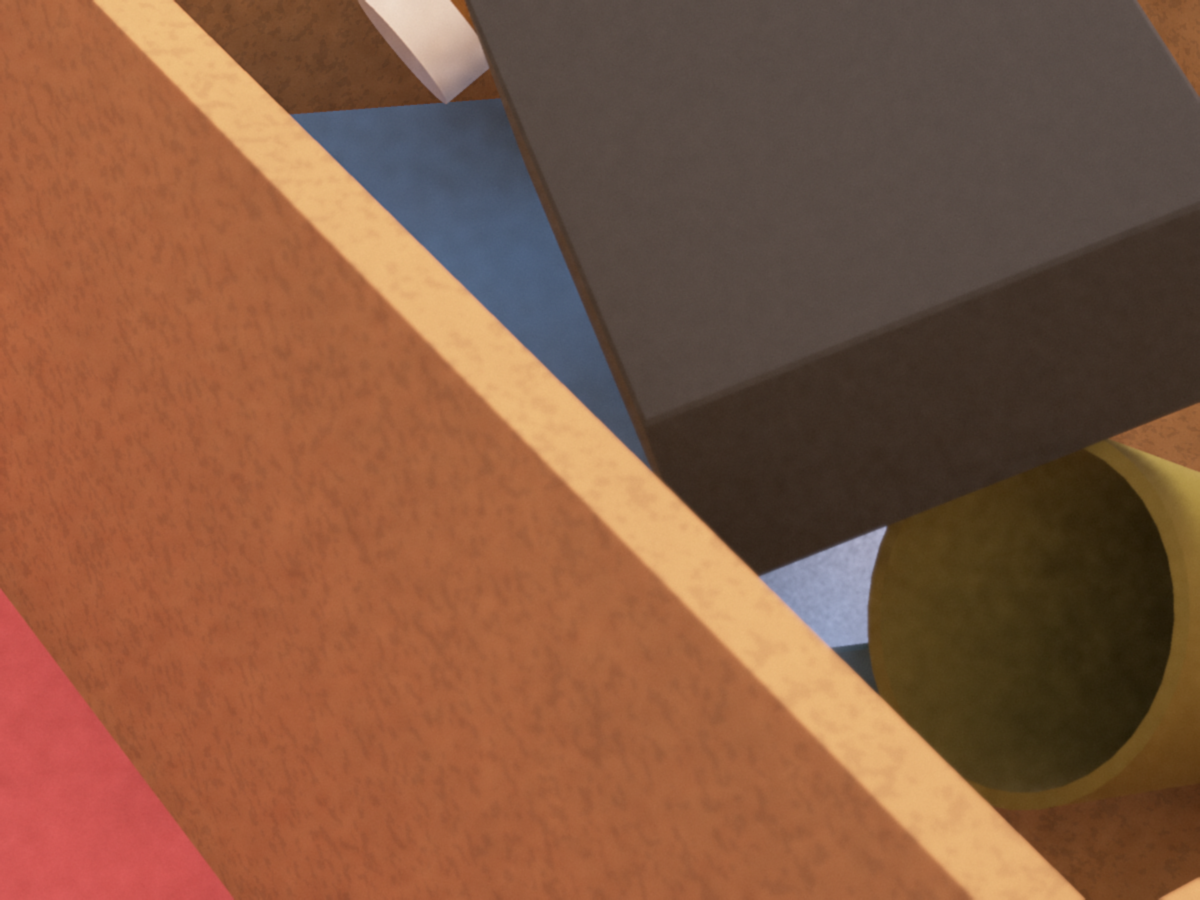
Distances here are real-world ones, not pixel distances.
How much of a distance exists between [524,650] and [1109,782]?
0.131 metres

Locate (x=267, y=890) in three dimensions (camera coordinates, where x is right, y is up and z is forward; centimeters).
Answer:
(-6.1, -8.0, 53.0)

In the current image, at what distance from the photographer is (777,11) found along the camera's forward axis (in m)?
0.508

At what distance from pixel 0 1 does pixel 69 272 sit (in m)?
0.049

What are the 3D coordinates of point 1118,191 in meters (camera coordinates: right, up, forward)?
(0.083, 0.042, 0.467)

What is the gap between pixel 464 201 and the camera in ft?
2.094

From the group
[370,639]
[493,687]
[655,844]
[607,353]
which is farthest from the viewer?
[607,353]

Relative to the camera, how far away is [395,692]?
454 mm

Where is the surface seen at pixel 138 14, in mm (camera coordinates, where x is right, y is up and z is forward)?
(-74, 69, 463)

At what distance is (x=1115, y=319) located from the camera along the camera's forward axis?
0.477 meters

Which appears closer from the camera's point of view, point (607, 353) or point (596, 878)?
point (596, 878)

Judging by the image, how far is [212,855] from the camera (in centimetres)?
54.9

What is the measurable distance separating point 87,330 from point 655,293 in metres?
0.107

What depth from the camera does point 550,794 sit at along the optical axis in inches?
16.54

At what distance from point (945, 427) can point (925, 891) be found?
15.2 centimetres

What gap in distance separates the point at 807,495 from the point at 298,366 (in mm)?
94

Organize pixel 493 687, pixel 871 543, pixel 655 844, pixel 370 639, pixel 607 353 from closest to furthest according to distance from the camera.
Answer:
1. pixel 655 844
2. pixel 493 687
3. pixel 370 639
4. pixel 607 353
5. pixel 871 543

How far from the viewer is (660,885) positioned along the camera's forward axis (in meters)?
0.401

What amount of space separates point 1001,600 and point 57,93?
0.200 meters

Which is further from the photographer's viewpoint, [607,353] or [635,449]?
[635,449]

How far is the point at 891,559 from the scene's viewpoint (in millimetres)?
532

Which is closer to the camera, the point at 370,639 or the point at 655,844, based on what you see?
the point at 655,844

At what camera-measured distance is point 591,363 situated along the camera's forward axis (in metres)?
0.599
